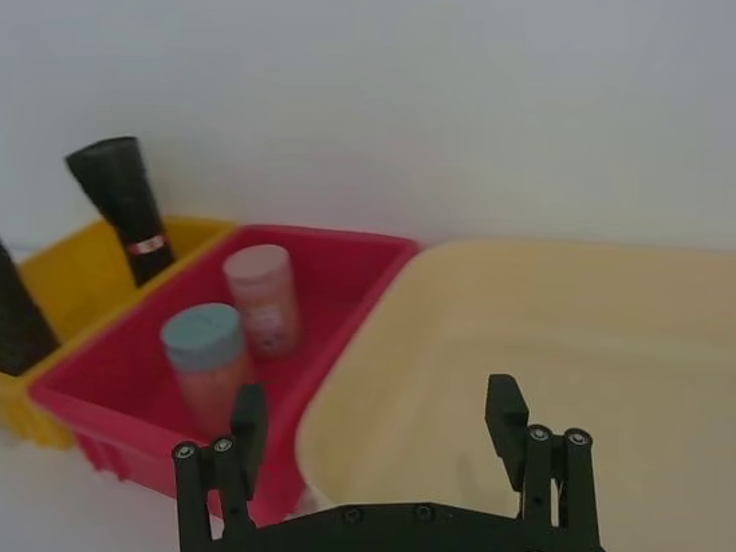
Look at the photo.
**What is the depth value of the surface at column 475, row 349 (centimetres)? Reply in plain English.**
The surface at column 475, row 349 lies at roughly 40.5 cm from the camera.

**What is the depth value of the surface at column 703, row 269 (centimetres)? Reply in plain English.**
The surface at column 703, row 269 lies at roughly 33.9 cm from the camera.

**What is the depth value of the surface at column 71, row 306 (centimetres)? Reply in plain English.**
The surface at column 71, row 306 lies at roughly 52.9 cm from the camera.

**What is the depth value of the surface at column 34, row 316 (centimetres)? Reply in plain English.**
The surface at column 34, row 316 lies at roughly 39.2 cm from the camera.

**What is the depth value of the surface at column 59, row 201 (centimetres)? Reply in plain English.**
The surface at column 59, row 201 lies at roughly 60.2 cm from the camera.

